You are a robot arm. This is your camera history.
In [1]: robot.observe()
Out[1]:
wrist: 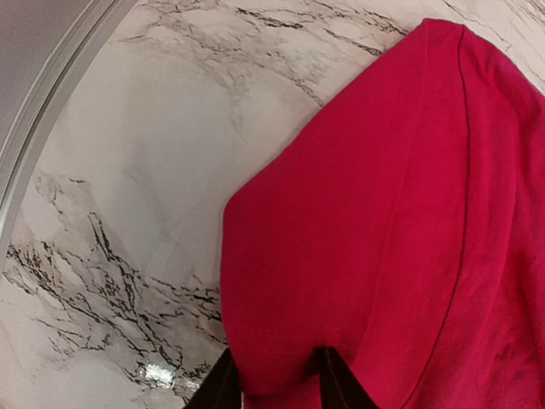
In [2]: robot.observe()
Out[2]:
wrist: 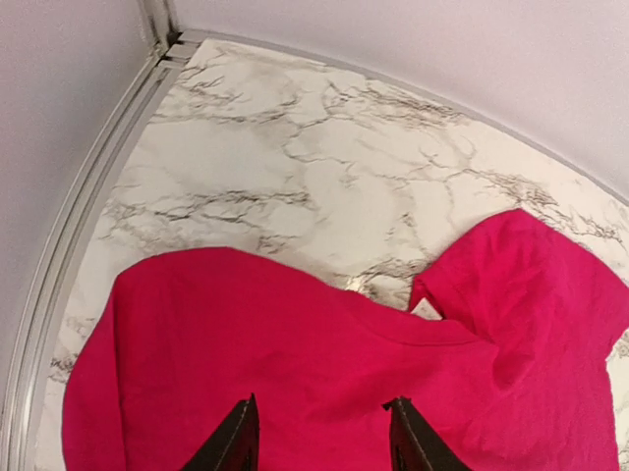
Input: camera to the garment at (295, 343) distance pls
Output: Approximately 8.8 in.
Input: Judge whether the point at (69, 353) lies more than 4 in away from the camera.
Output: Yes.
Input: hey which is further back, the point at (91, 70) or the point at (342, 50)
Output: The point at (342, 50).
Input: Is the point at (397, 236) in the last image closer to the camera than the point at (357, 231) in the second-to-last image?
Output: No.
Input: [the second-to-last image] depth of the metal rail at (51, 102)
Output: Approximately 3.9 in.
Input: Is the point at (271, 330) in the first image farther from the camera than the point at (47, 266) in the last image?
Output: No.
